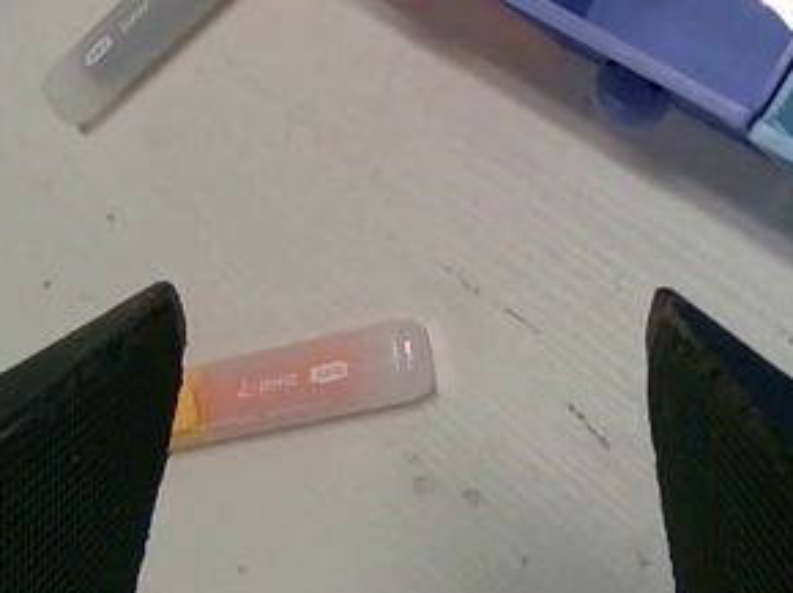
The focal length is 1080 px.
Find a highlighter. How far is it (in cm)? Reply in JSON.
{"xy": [375, 367], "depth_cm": 30.6}
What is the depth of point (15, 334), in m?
0.38
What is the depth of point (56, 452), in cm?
10.2
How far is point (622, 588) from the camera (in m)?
0.28
